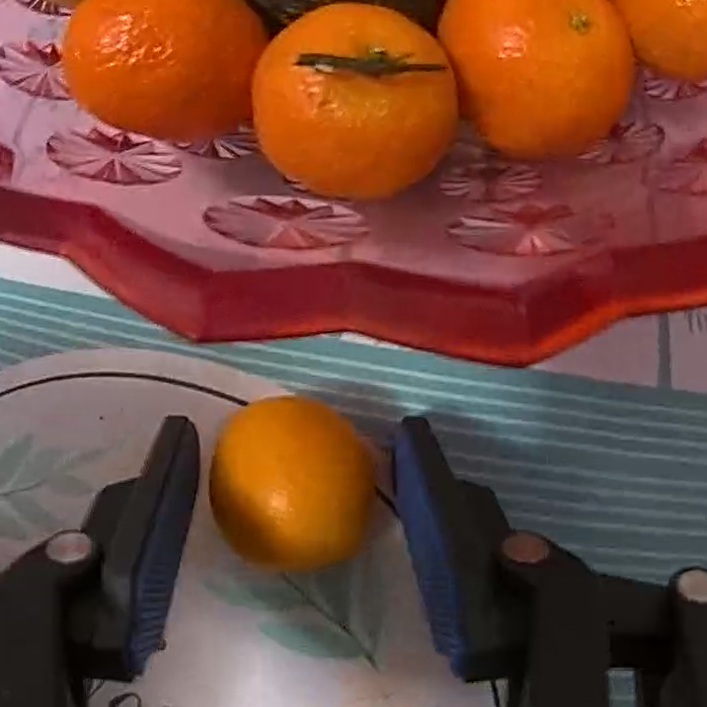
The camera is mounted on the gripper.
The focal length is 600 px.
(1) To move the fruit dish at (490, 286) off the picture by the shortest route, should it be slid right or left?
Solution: right
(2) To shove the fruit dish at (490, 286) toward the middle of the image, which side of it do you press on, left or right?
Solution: right
